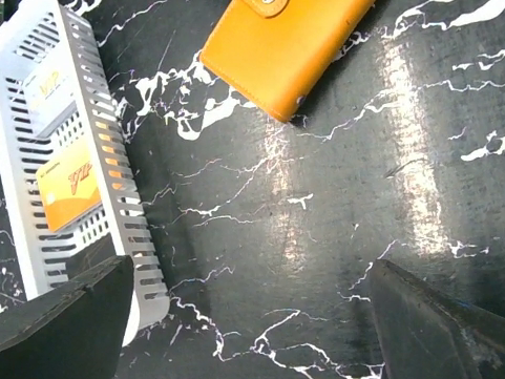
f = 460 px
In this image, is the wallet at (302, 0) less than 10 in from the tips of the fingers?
yes

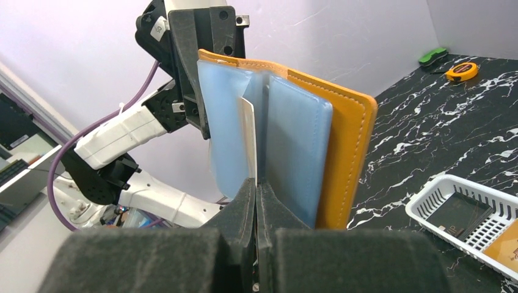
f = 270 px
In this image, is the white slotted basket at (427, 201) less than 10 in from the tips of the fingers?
no

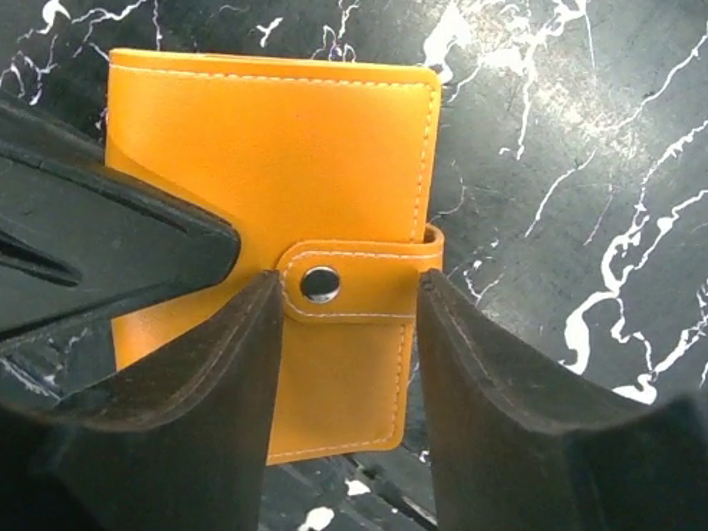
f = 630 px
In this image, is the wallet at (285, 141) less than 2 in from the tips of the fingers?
yes

